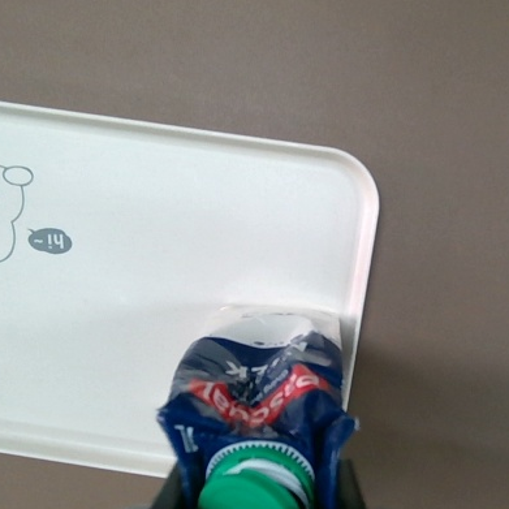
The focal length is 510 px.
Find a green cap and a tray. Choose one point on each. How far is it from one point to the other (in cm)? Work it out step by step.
Green cap: at (255, 497), depth ≈ 12.5 cm
Tray: at (65, 246), depth ≈ 32.2 cm
Difference across the image ≈ 16.4 cm
Depth difference = 32.2 − 12.5 = 19.7 cm
Straight-line distance = √(difference across the image² + depth difference²) = √(16.4² + 19.7²) = 25.6 cm
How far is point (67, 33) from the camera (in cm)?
30.6
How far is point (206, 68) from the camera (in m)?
0.306
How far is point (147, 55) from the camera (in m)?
0.306
